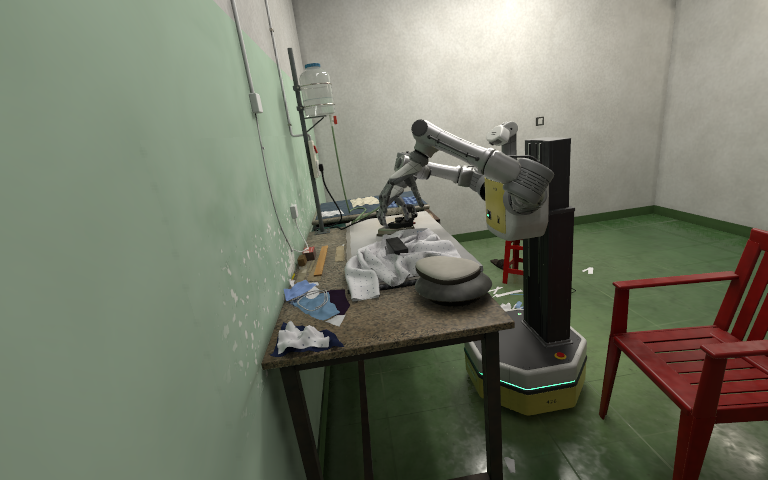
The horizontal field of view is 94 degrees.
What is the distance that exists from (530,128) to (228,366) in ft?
12.50

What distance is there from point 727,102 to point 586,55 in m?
1.28

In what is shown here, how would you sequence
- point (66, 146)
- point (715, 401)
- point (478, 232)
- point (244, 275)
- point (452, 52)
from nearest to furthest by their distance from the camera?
1. point (66, 146)
2. point (244, 275)
3. point (715, 401)
4. point (452, 52)
5. point (478, 232)

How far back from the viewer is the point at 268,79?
1583 mm

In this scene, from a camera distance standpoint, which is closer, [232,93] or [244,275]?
[244,275]

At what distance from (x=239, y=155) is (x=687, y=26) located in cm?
453.3

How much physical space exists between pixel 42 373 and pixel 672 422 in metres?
2.02

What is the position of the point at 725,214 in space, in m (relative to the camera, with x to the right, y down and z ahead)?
(3.215, -0.240, 3.353)

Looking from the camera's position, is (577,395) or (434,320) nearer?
(434,320)

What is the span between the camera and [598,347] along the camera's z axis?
200.7 centimetres

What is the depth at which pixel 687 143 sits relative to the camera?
3624mm

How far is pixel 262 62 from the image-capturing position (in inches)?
59.32

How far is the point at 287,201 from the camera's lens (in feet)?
5.27

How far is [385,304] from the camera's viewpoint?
1143 mm

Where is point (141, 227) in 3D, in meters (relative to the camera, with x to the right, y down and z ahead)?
(-0.341, -0.018, 0.501)

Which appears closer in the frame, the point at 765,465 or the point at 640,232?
the point at 765,465

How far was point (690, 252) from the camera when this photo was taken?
9.964 feet

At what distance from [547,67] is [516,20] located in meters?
0.55

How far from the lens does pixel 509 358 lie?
1.62 m

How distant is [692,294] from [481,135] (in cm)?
222.2

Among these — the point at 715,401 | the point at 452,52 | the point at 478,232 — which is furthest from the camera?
the point at 478,232

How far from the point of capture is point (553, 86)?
3.63m

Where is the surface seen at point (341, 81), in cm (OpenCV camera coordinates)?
(-40.8, -152.1, 341.7)
